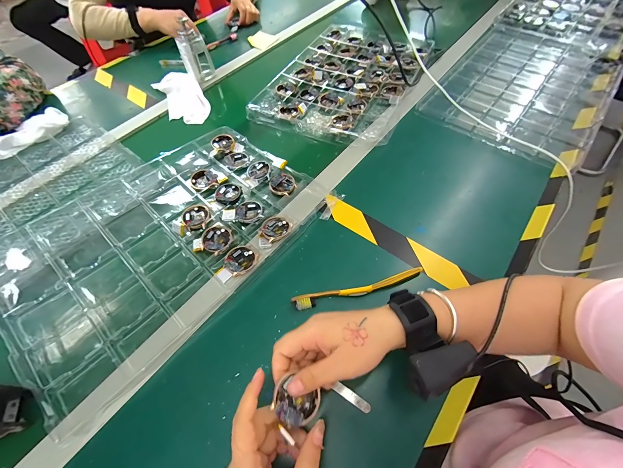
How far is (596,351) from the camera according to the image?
230 millimetres

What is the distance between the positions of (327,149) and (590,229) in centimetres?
141.5

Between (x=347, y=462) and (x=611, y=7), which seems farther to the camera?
(x=611, y=7)

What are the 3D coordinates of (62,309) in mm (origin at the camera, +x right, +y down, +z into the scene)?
(-331, 101, 365)

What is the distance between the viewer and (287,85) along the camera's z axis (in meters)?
0.64

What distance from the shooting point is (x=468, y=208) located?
450 millimetres

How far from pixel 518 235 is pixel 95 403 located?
59.1cm

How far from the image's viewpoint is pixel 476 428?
350 mm

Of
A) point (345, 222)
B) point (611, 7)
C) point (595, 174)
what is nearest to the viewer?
point (345, 222)

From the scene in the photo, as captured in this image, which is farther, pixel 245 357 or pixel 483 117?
pixel 483 117

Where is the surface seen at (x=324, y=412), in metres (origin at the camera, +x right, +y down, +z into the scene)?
(0.015, 0.199, 0.307)

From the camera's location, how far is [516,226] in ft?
1.38

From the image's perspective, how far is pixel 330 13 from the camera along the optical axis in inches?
33.97

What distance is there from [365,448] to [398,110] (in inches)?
22.20

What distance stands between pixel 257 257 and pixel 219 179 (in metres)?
0.18

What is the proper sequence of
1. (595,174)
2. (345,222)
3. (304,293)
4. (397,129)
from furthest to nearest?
(595,174) > (397,129) > (345,222) > (304,293)

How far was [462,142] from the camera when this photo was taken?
518mm

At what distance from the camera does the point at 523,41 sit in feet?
2.25

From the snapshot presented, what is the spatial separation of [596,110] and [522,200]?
1.020 feet

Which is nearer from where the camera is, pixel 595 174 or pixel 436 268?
pixel 436 268

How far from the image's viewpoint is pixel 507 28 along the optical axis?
0.72 m

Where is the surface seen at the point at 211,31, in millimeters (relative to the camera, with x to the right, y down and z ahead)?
(-394, -798, 1084)

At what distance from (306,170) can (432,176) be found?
8.87 inches
